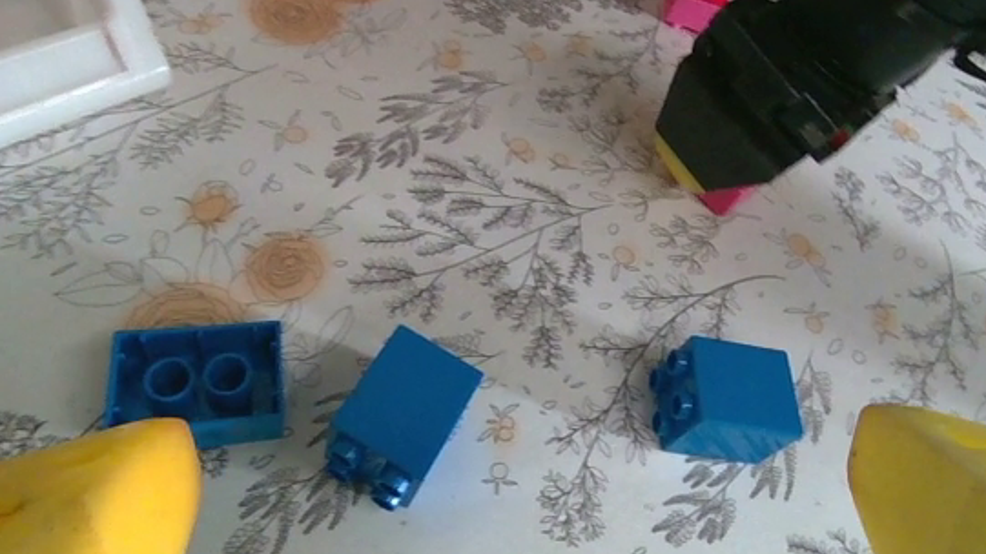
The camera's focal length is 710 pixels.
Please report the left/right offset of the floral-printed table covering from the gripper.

Left by 0.050 m

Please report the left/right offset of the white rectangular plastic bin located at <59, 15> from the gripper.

Left by 0.188 m

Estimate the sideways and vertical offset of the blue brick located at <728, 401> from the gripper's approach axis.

Right by 0.071 m, down by 0.096 m

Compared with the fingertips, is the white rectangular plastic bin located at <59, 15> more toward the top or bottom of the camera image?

Top

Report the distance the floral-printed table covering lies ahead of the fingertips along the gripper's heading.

0.220 m

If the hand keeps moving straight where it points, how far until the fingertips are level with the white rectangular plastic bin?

0.222 m

